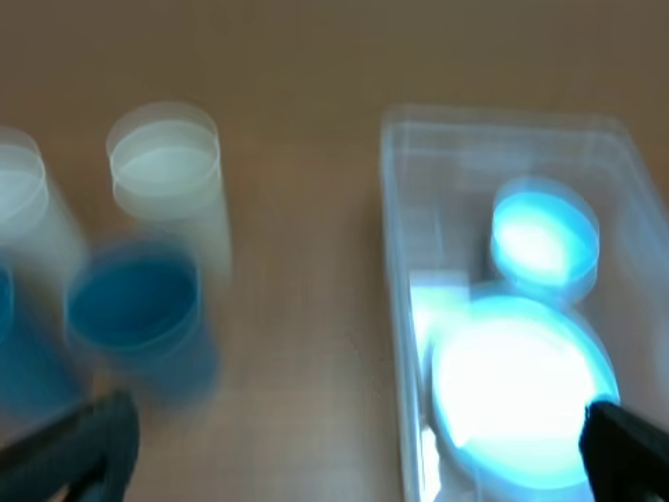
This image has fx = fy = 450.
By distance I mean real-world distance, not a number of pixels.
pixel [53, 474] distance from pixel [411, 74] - 59.5 cm
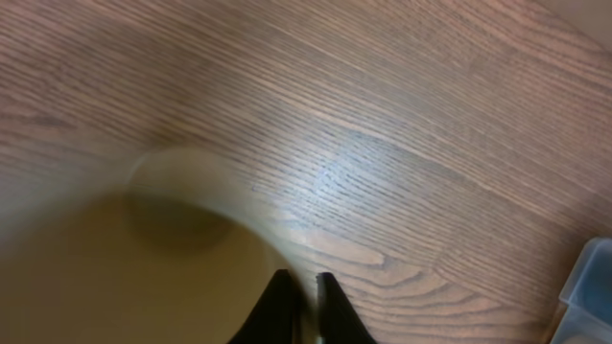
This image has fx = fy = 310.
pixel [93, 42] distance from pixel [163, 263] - 16.0 cm
